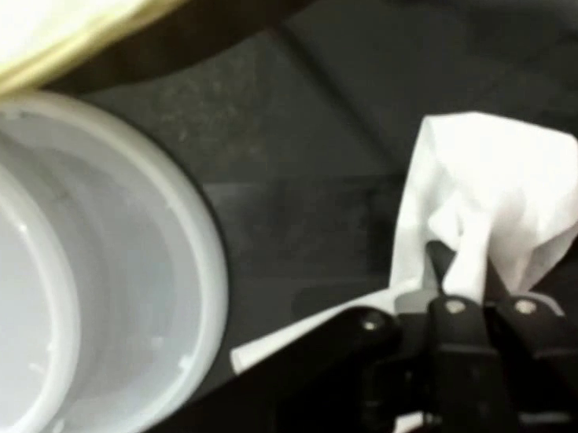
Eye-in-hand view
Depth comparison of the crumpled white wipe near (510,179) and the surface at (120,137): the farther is the surface at (120,137).
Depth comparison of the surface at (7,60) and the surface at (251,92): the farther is the surface at (251,92).
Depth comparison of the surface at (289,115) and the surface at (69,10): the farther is the surface at (289,115).
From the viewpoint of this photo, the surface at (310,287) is 18 cm away.
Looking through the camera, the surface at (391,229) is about 17 cm away.
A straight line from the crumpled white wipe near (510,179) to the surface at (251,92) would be 8 cm long.
